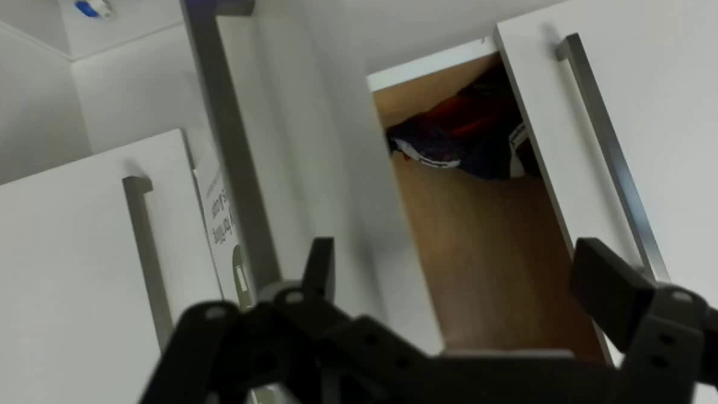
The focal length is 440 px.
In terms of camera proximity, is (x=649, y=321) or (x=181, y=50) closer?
(x=649, y=321)

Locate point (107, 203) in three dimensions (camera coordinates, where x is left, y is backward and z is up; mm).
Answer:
(265, -471, -1)

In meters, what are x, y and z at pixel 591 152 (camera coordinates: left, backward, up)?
(-0.221, -0.414, 0.047)

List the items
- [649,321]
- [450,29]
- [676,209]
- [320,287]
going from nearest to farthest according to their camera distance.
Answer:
[649,321] → [320,287] → [676,209] → [450,29]

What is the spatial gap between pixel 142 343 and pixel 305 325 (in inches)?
16.44

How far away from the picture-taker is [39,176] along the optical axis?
486mm

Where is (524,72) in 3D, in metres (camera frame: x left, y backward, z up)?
(-0.163, -0.432, 0.128)

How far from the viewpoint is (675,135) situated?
1.328 ft

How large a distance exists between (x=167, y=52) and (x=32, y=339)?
1.822 ft

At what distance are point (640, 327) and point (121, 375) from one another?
48.7cm

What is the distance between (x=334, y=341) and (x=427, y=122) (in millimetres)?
448

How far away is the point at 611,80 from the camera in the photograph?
41.9 cm

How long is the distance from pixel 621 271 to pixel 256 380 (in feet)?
0.356

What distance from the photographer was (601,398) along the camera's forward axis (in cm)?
8.1

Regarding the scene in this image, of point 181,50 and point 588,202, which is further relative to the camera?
point 181,50

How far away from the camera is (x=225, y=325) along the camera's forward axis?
0.103 meters

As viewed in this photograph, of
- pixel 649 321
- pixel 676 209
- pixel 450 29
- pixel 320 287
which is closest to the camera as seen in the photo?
pixel 649 321

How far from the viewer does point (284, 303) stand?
0.369 ft

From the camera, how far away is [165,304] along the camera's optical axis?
45.4 cm

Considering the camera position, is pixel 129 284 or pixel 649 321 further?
pixel 129 284

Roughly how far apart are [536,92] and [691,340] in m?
0.381

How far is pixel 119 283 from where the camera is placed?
1.509 feet

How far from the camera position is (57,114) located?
79.7 centimetres
